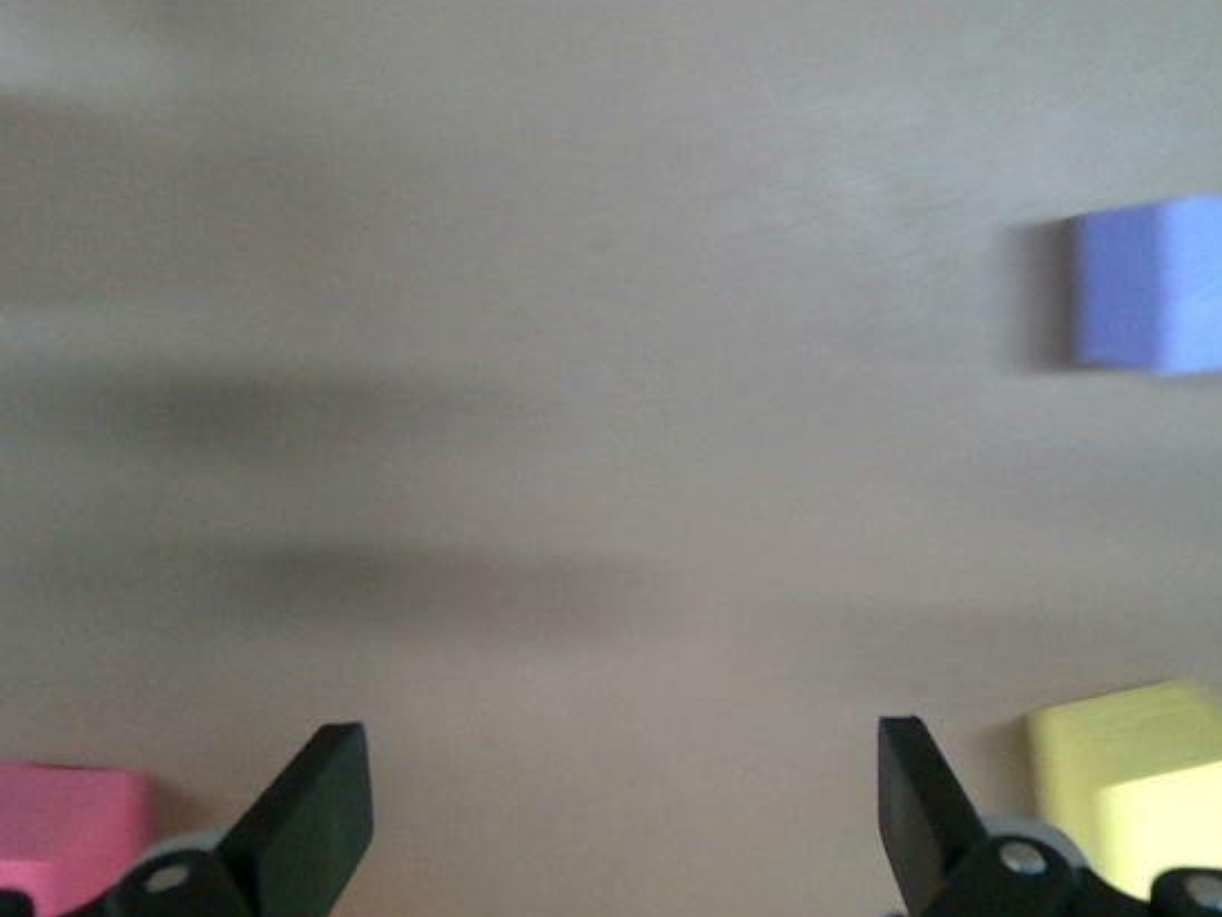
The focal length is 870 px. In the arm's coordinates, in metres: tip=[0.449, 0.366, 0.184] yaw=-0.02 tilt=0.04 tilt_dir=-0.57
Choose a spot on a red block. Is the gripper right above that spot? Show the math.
Red block: pixel (56, 835)
Spot straight below the gripper: (637, 501)
Offset right in the image ~ -0.218 m
Offset up in the image ~ -0.112 m
Image right, in the arm's axes = (cos(yaw), sin(yaw)) = (cos(-0.02), sin(-0.02)) = (1.000, -0.020)
Image up, in the arm's axes = (-sin(yaw), cos(yaw)) = (0.020, 1.000)
Move = offset right * image right + offset up * image up = -0.218 * (1.000, -0.020) + (-0.112) * (0.020, 1.000) = (-0.220, -0.108) m
New position = tip + move = (0.449, 0.366) + (-0.220, -0.108) = (0.229, 0.258) m
Length of the move = sqrt((-0.220)**2 + (-0.108)**2) = 0.245 m
Lined up (within 0.02 m)? 0.245 >= 0.02, so no
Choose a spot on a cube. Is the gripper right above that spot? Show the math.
Cube: pixel (1196, 284)
Spot straight below the gripper: (637, 501)
Offset right in the image ~ 0.194 m
Offset up in the image ~ 0.083 m
Image right, in the arm's axes = (cos(yaw), sin(yaw)) = (cos(-0.02), sin(-0.02)) = (1.000, -0.020)
Image up, in the arm's axes = (-sin(yaw), cos(yaw)) = (0.020, 1.000)
Move = offset right * image right + offset up * image up = 0.194 * (1.000, -0.020) + 0.083 * (0.020, 1.000) = (0.196, 0.079) m
New position = tip + move = (0.449, 0.366) + (0.196, 0.079) = (0.645, 0.445) m
Length of the move = sqrt(0.196**2 + 0.079**2) = 0.211 m
Lined up (within 0.02 m)? 0.211 >= 0.02, so no
